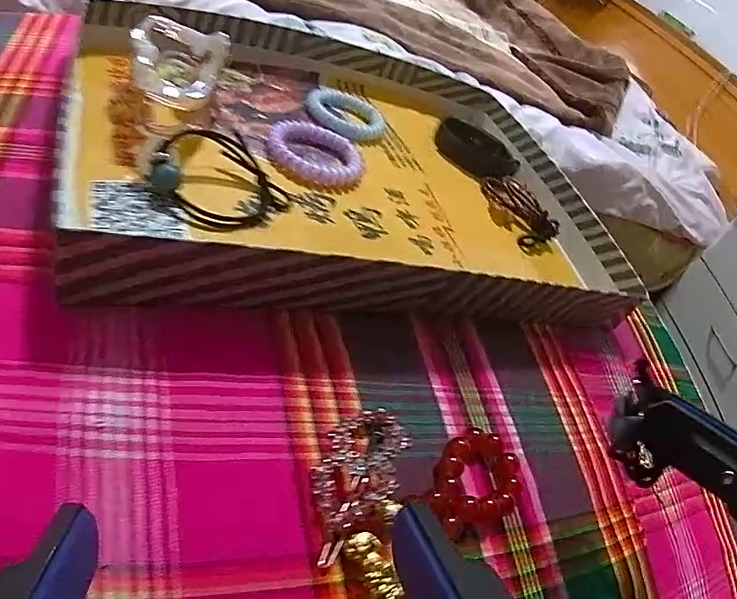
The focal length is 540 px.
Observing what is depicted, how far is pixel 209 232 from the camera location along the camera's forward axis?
0.683 ft

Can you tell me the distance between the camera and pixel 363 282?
200 millimetres

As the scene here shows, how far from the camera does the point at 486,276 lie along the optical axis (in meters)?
0.221

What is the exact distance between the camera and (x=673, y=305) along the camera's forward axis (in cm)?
105.8

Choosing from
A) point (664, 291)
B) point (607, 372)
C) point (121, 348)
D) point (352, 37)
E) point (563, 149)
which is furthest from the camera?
point (664, 291)

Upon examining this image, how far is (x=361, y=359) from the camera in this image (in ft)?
0.673

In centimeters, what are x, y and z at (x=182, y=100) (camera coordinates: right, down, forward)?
(-7.8, -9.1, 21.5)

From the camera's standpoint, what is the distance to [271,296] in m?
0.190

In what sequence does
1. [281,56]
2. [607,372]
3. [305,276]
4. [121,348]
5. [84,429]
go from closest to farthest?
[84,429] → [121,348] → [305,276] → [607,372] → [281,56]

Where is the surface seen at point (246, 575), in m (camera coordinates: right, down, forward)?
(-0.031, 0.076, 0.130)

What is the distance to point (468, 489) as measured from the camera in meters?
0.188

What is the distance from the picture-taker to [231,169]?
0.797 feet

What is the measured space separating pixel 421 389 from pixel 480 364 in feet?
0.135

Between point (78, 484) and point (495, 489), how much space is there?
0.148 meters

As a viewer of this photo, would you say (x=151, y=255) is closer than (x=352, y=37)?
Yes

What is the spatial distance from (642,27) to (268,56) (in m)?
1.870

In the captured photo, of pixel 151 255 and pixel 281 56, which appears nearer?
pixel 151 255

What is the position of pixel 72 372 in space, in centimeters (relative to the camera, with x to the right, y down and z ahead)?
(-9.0, 2.1, 14.4)

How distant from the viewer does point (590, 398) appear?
26.7 centimetres

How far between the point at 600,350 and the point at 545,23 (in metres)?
1.528

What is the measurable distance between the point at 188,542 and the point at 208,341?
0.235 ft

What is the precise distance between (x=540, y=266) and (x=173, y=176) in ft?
0.737
